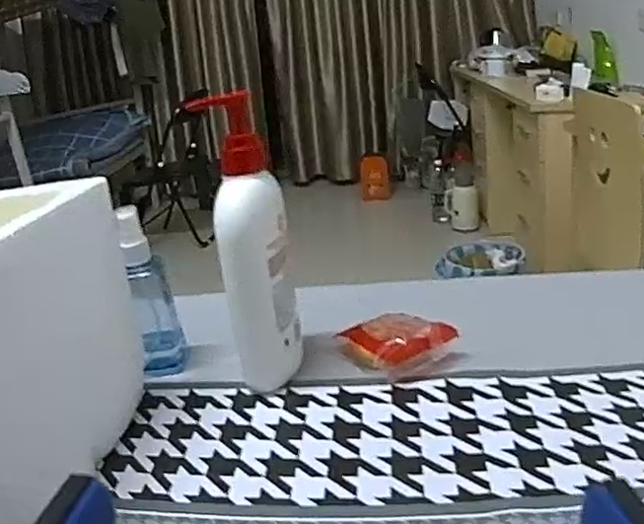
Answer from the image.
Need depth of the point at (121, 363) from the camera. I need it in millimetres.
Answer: 380 millimetres
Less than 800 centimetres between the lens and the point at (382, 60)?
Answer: Yes
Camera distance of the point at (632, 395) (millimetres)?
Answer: 357 millimetres
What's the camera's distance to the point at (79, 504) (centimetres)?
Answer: 10 centimetres
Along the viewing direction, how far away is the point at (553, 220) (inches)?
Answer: 71 inches
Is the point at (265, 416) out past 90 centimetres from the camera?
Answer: No
